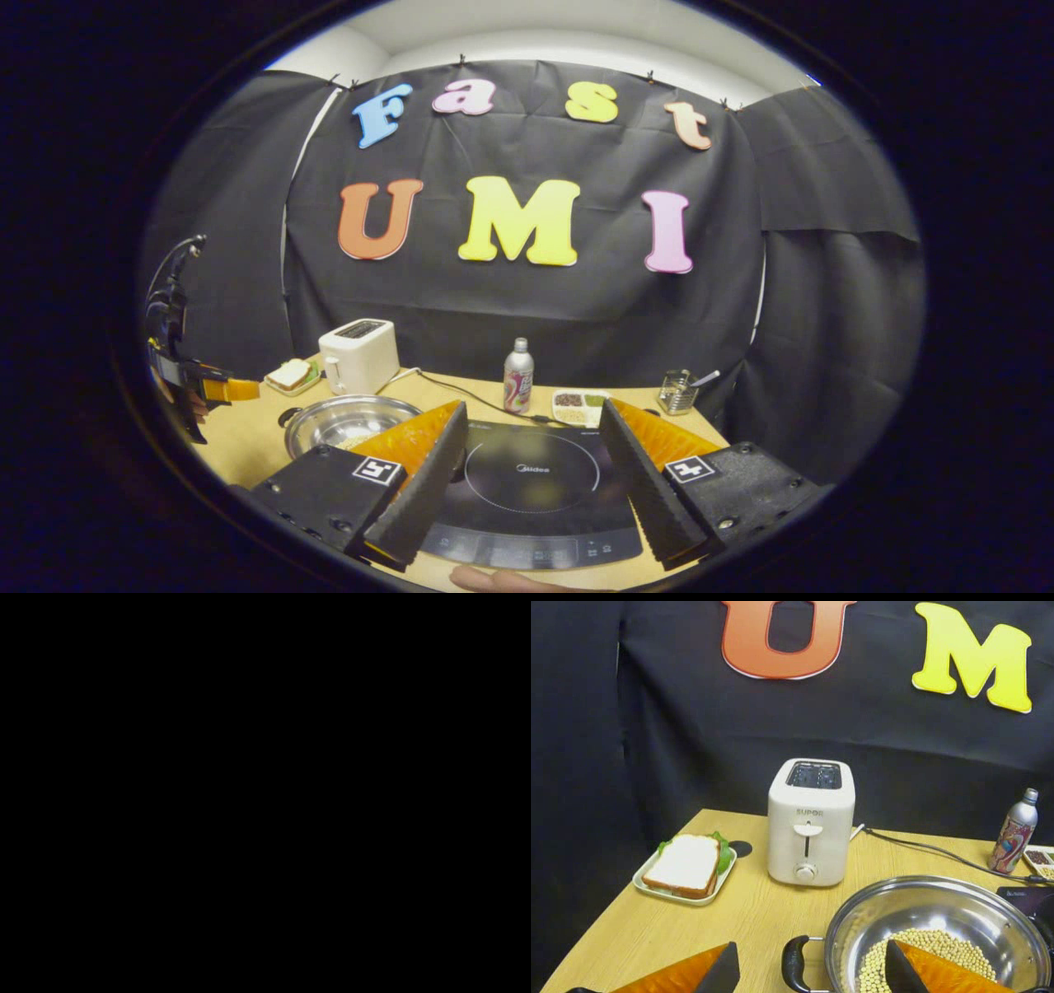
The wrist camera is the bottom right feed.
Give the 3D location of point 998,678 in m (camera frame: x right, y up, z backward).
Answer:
(0.496, 0.356, -0.547)

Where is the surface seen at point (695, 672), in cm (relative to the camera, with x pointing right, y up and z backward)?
(-22.7, 32.5, -59.8)

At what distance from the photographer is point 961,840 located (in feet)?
1.83

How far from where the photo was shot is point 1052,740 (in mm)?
563

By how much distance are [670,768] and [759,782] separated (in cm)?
22.5

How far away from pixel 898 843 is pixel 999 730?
1.425ft

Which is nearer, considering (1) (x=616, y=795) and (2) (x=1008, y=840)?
(2) (x=1008, y=840)

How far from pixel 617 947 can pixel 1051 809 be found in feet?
3.42

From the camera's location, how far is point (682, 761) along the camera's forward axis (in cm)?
67.9

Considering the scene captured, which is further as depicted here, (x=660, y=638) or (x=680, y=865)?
(x=660, y=638)

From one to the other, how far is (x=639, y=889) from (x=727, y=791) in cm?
37.4

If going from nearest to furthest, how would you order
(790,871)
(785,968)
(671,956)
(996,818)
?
(785,968)
(671,956)
(790,871)
(996,818)

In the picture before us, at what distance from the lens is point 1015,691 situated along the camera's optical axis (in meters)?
0.55

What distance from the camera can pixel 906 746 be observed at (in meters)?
0.64

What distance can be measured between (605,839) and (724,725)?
41.2cm

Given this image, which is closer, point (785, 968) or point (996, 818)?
point (785, 968)

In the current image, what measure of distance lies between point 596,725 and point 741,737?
0.35 metres

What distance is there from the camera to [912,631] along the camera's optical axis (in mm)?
536

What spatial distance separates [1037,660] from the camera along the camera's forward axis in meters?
0.51

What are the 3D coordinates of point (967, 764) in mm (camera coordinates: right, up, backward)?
(425, 102, -631)

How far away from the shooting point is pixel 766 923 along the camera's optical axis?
34.3cm

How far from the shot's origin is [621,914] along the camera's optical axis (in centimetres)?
32.4

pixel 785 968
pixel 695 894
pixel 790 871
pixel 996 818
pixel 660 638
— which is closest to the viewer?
pixel 785 968
